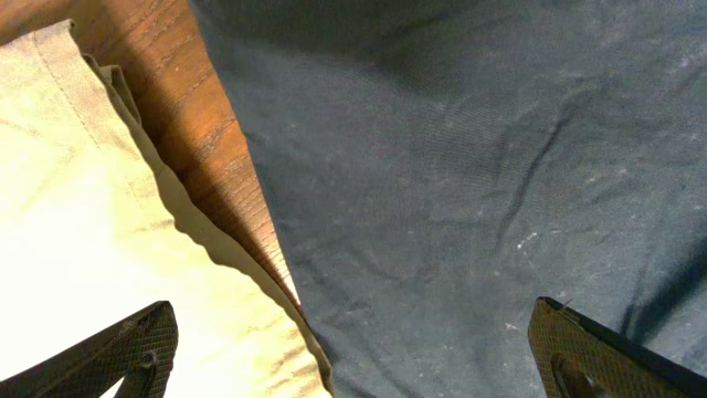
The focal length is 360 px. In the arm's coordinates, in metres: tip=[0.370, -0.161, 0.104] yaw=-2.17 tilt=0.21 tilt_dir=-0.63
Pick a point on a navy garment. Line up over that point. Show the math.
Navy garment: pixel (475, 131)
Where the gripper would land: (350, 218)
Offset right in the image ≈ 0.060 m
Offset up in the image ≈ 0.049 m
Image right, in the arm's axes = (cos(yaw), sin(yaw)) = (cos(-2.17), sin(-2.17)) = (-0.564, -0.826)
Image up, in the arm's axes = (-sin(yaw), cos(yaw)) = (0.826, -0.564)
Move = offset right * image right + offset up * image up = 0.060 * (-0.564, -0.826) + 0.049 * (0.826, -0.564) = (0.007, -0.077) m
Target = tip + move = (0.370, -0.161) + (0.007, -0.077) = (0.377, -0.238) m
Length of the move = sqrt(0.007^2 + (-0.077)^2) = 0.077 m
Lined up before moving (within 0.02 m)? 0.077 >= 0.02, so no
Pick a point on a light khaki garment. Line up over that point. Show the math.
Light khaki garment: pixel (102, 255)
Where the gripper would land: (350, 218)
Offset right in the image ≈ -0.148 m
Offset up in the image ≈ -0.025 m
Image right, in the arm's axes = (cos(yaw), sin(yaw)) = (cos(-2.17), sin(-2.17)) = (-0.564, -0.826)
Image up, in the arm's axes = (-sin(yaw), cos(yaw)) = (0.826, -0.564)
Move = offset right * image right + offset up * image up = -0.148 * (-0.564, -0.826) + (-0.025) * (0.826, -0.564) = (0.063, 0.136) m
Target = tip + move = (0.370, -0.161) + (0.063, 0.136) = (0.433, -0.025) m
Length of the move = sqrt(0.063^2 + 0.136^2) = 0.150 m
Lined up before moving (within 0.02 m)? 0.150 >= 0.02, so no
